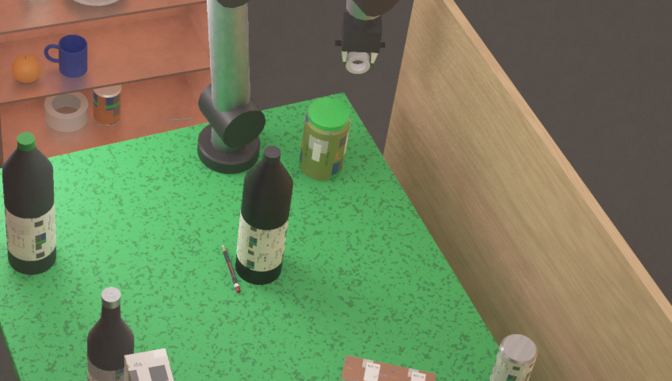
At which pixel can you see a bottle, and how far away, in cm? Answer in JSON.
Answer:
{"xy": [264, 219], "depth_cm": 262.0}

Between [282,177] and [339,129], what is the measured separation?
12.02 inches

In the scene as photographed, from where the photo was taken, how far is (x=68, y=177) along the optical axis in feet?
9.454

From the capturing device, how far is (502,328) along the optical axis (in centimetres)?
300.2

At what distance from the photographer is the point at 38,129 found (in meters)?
3.882

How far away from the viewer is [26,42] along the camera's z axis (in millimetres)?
3773

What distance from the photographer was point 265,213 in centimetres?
260.8

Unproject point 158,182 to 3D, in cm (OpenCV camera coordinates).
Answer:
(-34.9, -1.6, 290.0)

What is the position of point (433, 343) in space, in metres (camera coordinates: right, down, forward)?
(0.178, 0.280, 2.709)

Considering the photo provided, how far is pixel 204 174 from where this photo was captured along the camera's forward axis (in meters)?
2.929

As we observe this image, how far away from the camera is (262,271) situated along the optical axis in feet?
8.946

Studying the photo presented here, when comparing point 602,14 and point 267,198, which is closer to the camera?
point 267,198

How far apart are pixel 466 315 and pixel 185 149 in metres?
0.664

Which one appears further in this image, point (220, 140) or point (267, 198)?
point (220, 140)

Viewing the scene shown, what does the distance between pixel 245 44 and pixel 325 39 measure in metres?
1.556

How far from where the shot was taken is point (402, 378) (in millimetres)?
2636

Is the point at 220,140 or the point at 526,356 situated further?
the point at 220,140

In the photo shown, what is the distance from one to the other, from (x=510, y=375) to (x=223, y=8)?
2.695 ft
